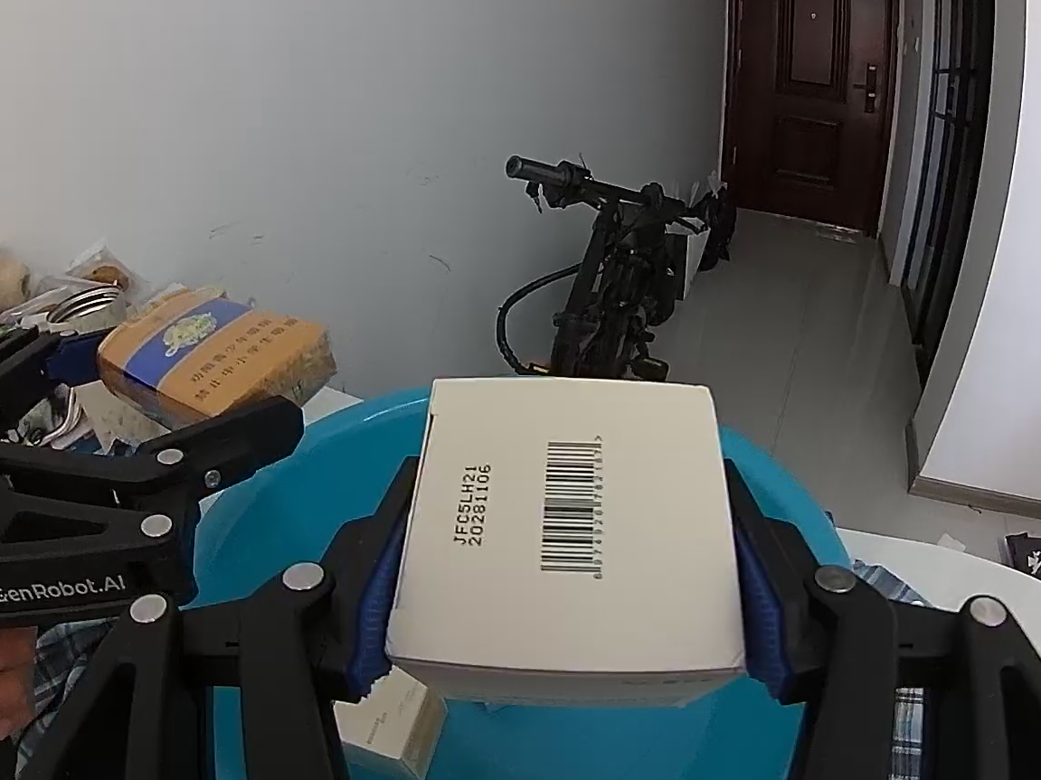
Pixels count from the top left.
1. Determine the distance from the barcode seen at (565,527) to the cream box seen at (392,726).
About 20.5 cm
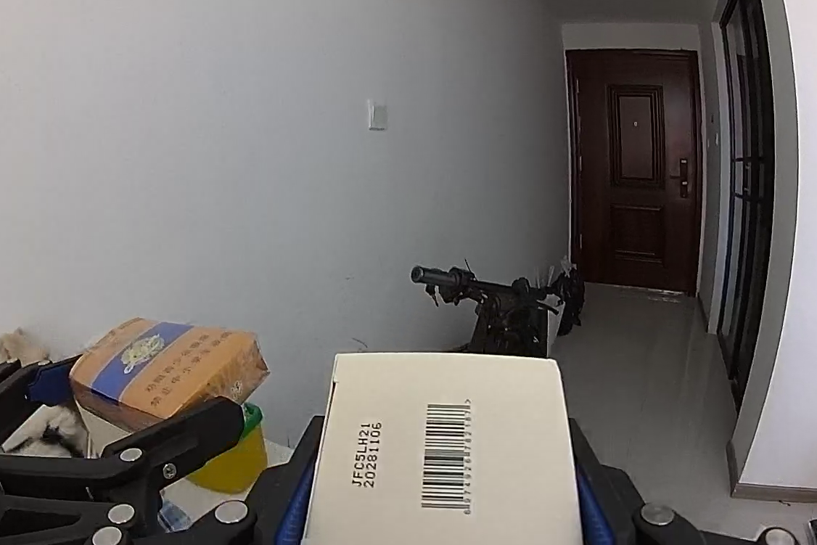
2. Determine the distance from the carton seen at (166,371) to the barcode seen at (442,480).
About 11.1 cm
